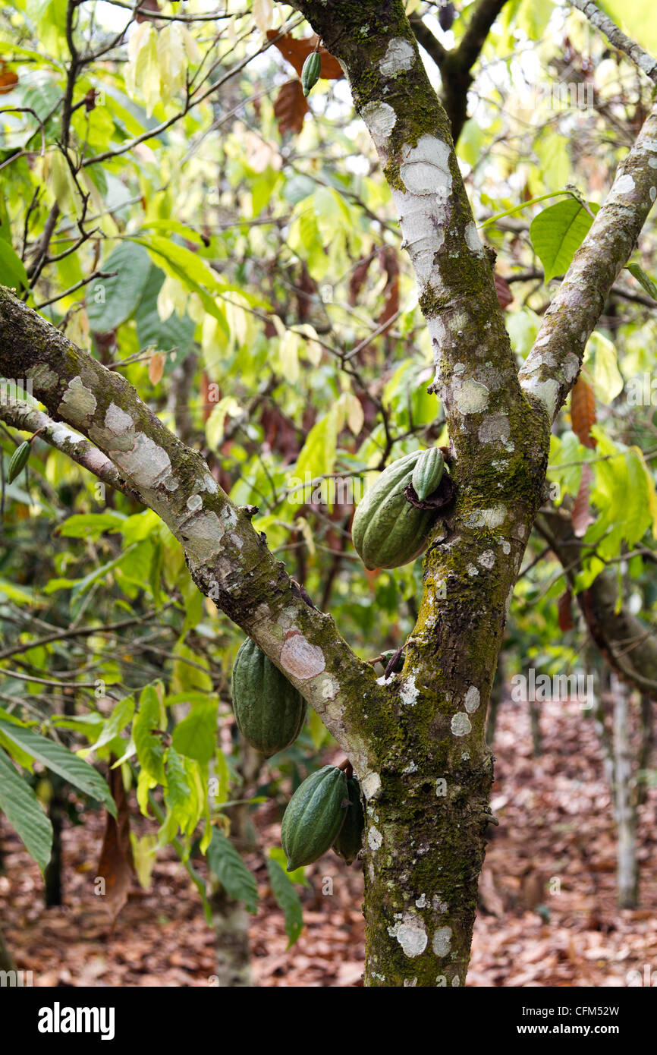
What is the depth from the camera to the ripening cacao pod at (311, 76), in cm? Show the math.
Edges: (314, 50), (306, 97)
Real span across the line of sight ≈ 7.3 cm
Span in pixels = sqrt((314 - 306)^2 + (97 - 50)^2) = 48 px
Focal length ≈ 840 px
Distance = focal length * real span / span in pixels = 840 * 7.3 / 48 = 127.8 cm
